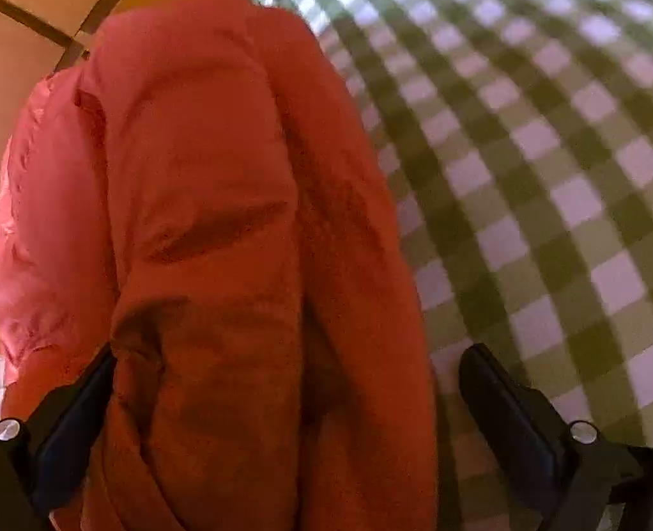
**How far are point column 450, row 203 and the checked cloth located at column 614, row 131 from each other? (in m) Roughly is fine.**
0.08 m

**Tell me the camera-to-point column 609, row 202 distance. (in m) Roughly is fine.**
0.12 m

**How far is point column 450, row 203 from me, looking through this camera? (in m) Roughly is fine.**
0.16 m

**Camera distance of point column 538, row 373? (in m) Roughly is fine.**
0.12 m

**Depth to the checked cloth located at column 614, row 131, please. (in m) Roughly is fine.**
0.12 m

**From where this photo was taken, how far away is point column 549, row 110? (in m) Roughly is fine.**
0.15 m

